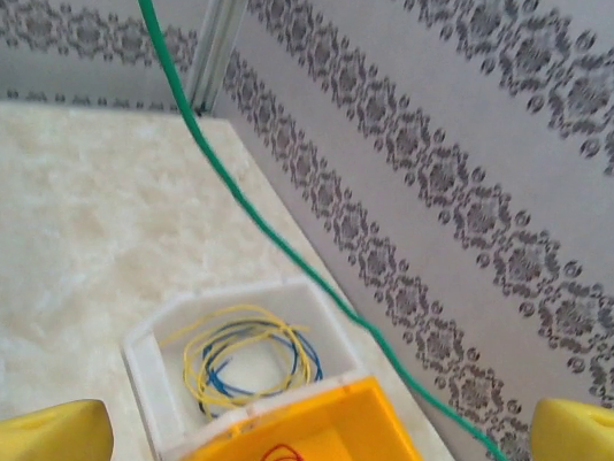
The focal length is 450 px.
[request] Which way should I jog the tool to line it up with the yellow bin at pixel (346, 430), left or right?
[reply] right
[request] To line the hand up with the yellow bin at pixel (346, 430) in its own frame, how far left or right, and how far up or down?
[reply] 1.0 inches right, 10.3 inches down
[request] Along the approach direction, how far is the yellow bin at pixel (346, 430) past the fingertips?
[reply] 9.4 inches
